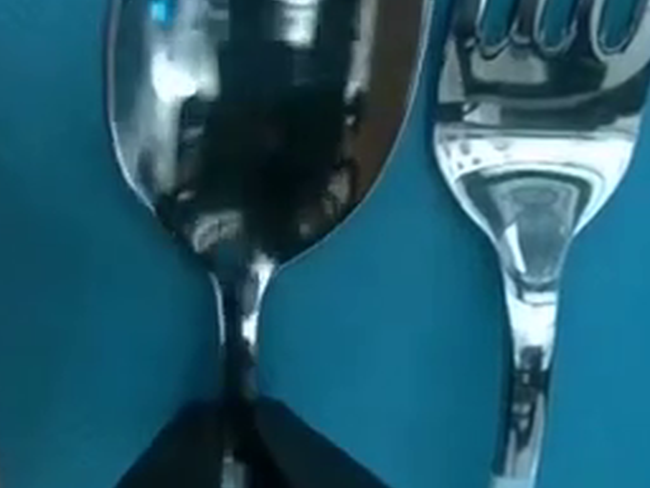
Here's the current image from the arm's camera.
- Depth reading at the spot at pixel 422,105?
a) 106 mm
b) 383 mm
c) 249 mm
d) 162 mm
- a) 106 mm
- What depth would a depth sensor at the camera report for the spot at pixel 371,222?
a) 75 mm
b) 107 mm
- b) 107 mm
- Estimate depth: the fork at 539,118.
a) 255 mm
b) 392 mm
c) 108 mm
d) 166 mm
- c) 108 mm
- Is the spoon at 265,67 nearer than 140 mm to the camera or not?
a) Yes
b) No
- a) Yes
- Is the spot at pixel 311,453 nearer to the point the photo was taken from than the spot at pixel 539,466?
a) Yes
b) No
- a) Yes
- does the spot at pixel 531,379 sit further than 250 mm away from the lens
a) Yes
b) No
- b) No
